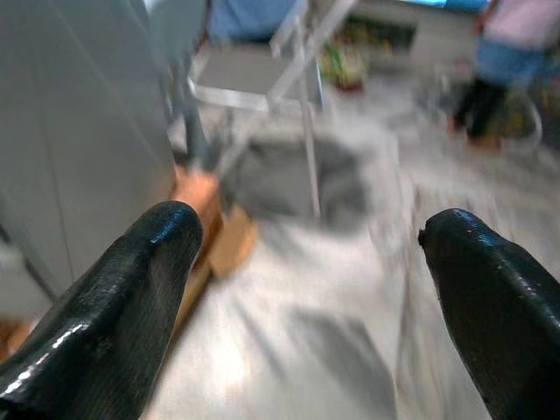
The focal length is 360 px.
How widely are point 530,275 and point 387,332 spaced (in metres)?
0.958

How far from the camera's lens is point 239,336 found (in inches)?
35.20

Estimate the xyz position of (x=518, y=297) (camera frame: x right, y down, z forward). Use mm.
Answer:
(44, 17, 65)

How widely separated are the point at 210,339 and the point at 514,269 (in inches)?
35.52

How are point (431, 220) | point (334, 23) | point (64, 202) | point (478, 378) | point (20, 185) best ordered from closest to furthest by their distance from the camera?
point (478, 378)
point (431, 220)
point (20, 185)
point (64, 202)
point (334, 23)

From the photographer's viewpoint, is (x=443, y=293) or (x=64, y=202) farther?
(x=64, y=202)

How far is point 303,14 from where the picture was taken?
115.2 cm

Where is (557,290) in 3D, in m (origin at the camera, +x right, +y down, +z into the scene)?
(0.050, 0.015, 0.063)

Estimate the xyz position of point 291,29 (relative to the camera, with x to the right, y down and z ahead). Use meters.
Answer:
(0.037, -0.579, 1.153)

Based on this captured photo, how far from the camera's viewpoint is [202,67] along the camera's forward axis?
1015mm

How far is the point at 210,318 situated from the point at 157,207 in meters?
0.889

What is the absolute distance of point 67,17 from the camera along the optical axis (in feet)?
1.548

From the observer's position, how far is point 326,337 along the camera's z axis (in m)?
0.913

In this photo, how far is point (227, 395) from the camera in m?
0.804

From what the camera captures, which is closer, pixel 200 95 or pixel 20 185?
pixel 20 185

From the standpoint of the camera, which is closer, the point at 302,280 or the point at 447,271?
the point at 447,271

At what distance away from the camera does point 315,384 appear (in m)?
0.838

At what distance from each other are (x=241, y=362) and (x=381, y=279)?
46.9 centimetres

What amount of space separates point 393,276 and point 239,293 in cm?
46.1

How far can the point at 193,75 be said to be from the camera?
97.4 centimetres

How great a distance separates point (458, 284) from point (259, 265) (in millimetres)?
974

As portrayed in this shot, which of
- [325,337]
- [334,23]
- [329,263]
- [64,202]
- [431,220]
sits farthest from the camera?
[329,263]

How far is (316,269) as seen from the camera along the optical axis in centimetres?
104.8
